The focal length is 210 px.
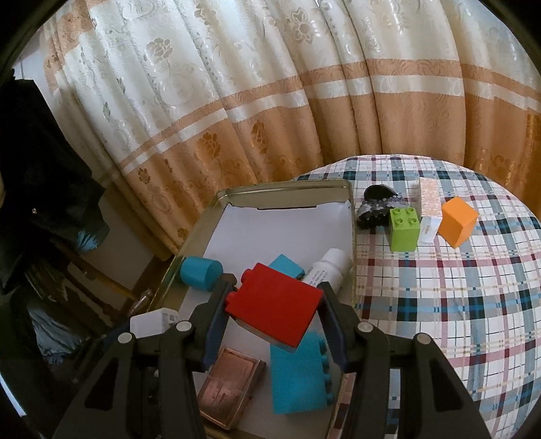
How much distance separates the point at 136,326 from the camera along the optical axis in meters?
0.140

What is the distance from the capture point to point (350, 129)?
362 mm

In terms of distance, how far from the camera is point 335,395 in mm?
103

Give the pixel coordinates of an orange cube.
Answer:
(458, 221)

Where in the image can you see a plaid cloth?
[456, 304]

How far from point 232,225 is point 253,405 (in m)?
0.237

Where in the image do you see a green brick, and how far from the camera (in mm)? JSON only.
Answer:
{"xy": [404, 229], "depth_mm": 179}

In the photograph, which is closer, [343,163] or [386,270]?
[386,270]

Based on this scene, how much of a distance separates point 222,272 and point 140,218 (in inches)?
40.53

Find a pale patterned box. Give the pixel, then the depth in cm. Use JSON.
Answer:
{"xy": [429, 205], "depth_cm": 17.9}

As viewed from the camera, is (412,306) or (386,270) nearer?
(412,306)

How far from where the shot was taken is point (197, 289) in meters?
0.240

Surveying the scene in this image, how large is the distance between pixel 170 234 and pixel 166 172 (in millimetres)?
347

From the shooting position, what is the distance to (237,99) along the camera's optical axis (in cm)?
36.6

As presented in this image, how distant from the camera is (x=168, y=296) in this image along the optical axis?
0.692 feet

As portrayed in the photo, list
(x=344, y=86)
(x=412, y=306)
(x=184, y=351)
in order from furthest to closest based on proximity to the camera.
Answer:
(x=344, y=86)
(x=412, y=306)
(x=184, y=351)

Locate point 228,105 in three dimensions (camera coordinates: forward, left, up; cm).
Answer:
(37.7, 9.5, 27.3)

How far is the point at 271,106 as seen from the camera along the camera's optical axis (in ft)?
1.427

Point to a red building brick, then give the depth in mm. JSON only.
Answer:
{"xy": [274, 304], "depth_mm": 94}

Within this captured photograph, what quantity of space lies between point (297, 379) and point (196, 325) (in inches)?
3.58

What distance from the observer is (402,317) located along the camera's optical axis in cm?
15.4

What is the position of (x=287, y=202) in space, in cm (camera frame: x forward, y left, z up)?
(29.6, -2.1, 4.3)

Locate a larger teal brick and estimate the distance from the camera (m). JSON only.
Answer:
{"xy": [298, 378], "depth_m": 0.119}
